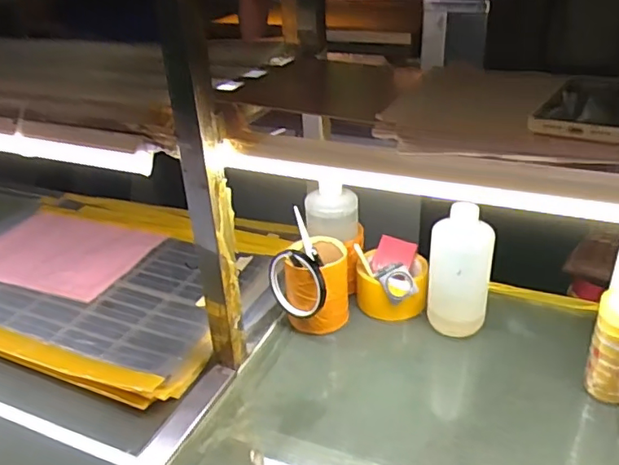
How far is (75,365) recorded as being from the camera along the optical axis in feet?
2.15

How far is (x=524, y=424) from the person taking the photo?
592 millimetres

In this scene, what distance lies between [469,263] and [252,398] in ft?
1.00

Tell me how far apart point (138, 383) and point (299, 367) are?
0.21 metres

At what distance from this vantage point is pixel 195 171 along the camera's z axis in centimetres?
55.3

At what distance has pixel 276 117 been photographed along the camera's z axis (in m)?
0.63

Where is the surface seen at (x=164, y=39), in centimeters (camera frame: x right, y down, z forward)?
(-12.6, -16.8, 48.4)

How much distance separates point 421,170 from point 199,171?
0.26 m

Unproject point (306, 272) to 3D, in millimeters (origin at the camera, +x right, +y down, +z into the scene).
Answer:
(-4, 50, 683)

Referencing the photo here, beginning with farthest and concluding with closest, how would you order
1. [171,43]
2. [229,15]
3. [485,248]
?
[229,15], [485,248], [171,43]

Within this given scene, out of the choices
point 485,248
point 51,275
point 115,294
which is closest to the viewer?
point 485,248

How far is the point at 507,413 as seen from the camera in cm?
60.6

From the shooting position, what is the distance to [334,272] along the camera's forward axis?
692mm

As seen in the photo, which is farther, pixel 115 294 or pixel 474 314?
pixel 115 294

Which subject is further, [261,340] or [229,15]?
[229,15]

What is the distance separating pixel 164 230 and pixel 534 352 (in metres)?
0.78

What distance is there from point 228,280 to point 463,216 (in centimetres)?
28.2

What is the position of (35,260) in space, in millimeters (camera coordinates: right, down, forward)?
(-451, 46, 913)

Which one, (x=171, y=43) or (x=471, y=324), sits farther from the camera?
(x=471, y=324)

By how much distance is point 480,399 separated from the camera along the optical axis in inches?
24.64

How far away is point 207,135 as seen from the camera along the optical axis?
1.764ft

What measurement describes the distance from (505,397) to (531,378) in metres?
0.04

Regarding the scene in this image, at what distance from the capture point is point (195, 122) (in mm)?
525
